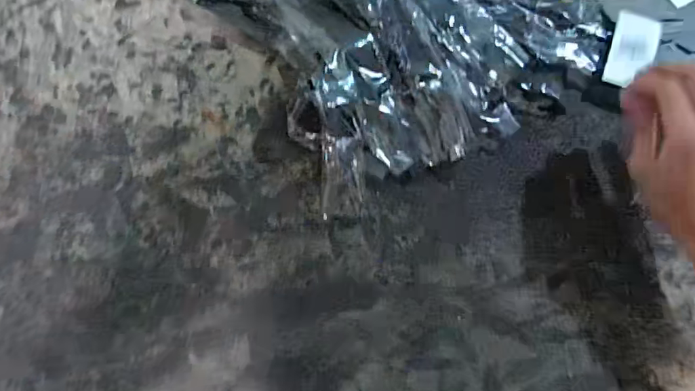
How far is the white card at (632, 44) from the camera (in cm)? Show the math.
Endpoints: (640, 15), (621, 87)
Real size ≈ 6.9 cm
Size in the image = √((640 - 621)² + (87 - 15)²) = 74 px
Focal length ≈ 510 px
Distance from the camera = focal length · real size / size in the image = 510 · 6.9 / 74 = 47.6 cm
